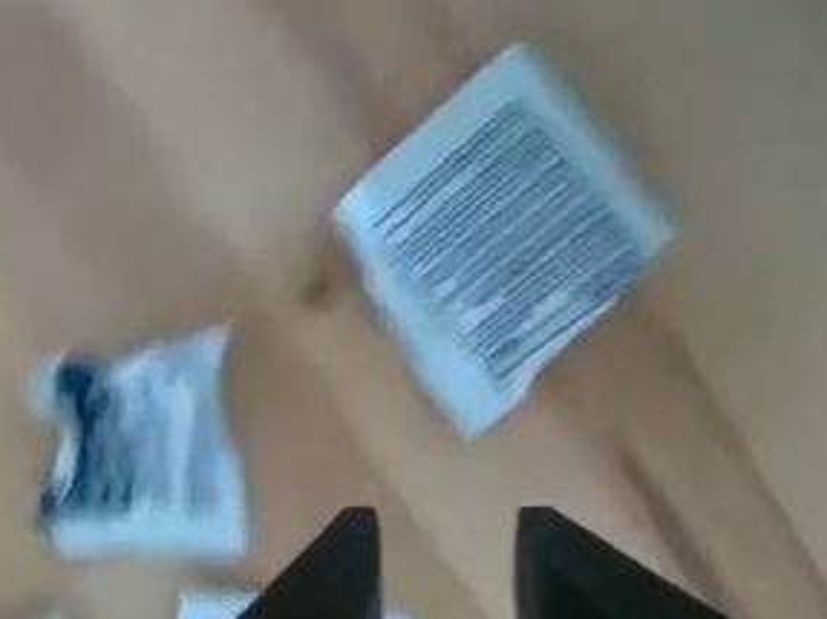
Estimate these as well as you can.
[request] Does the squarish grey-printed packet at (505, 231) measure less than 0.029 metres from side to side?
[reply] no
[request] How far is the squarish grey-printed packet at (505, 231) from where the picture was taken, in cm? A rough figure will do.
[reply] Around 17 centimetres.
